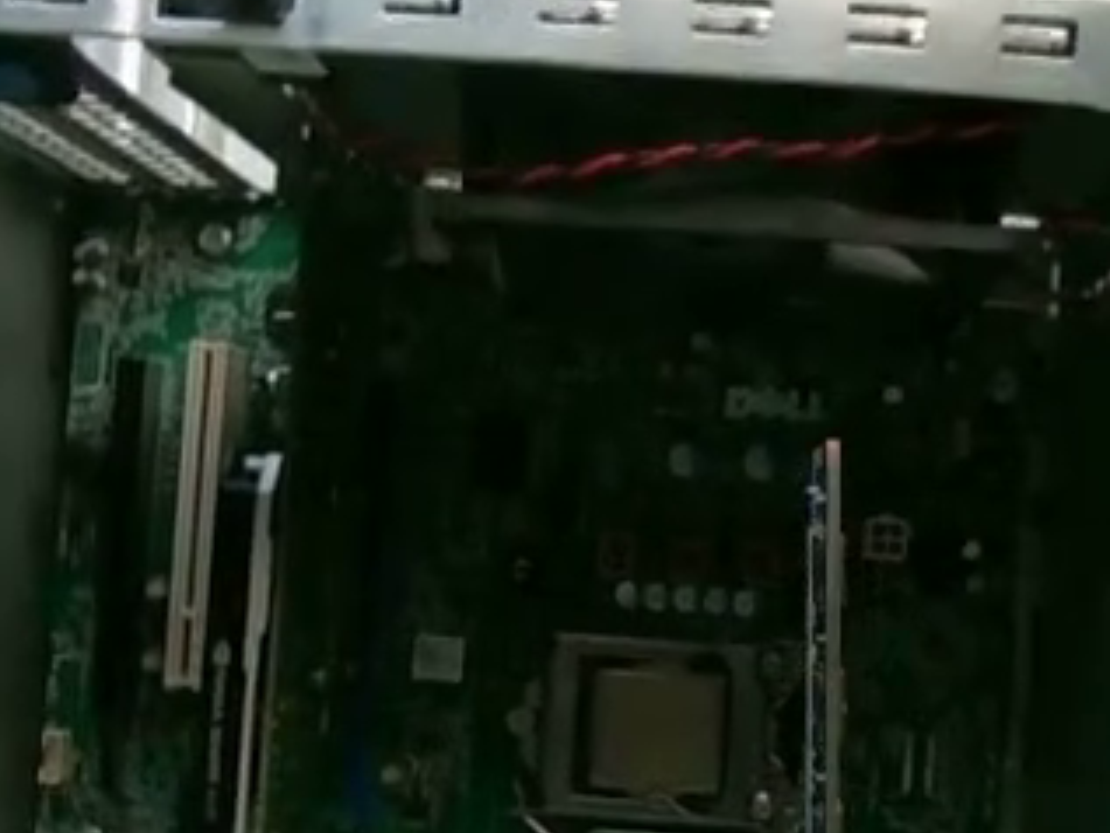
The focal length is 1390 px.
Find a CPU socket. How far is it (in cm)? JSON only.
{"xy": [653, 719], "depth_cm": 34.8}
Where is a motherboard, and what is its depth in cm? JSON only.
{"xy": [428, 796], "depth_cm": 35.3}
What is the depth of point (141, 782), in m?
0.351
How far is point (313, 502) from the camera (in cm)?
29.7
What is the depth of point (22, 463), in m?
0.341
